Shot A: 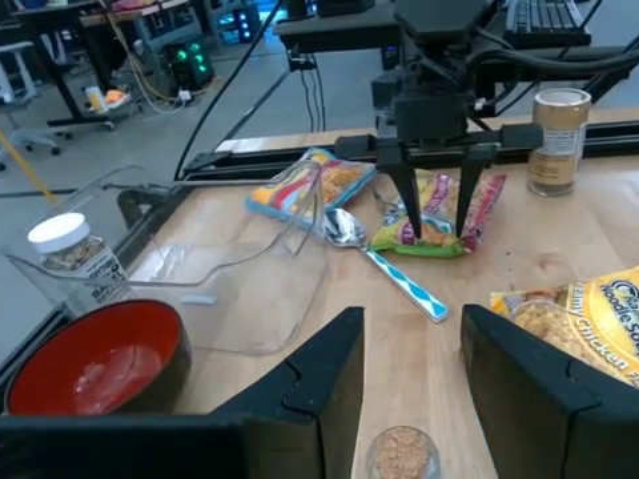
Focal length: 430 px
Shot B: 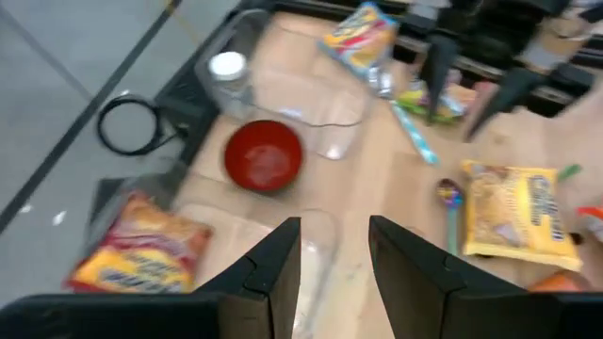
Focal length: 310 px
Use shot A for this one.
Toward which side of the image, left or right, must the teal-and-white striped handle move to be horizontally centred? Left.
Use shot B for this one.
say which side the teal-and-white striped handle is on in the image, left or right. Right.
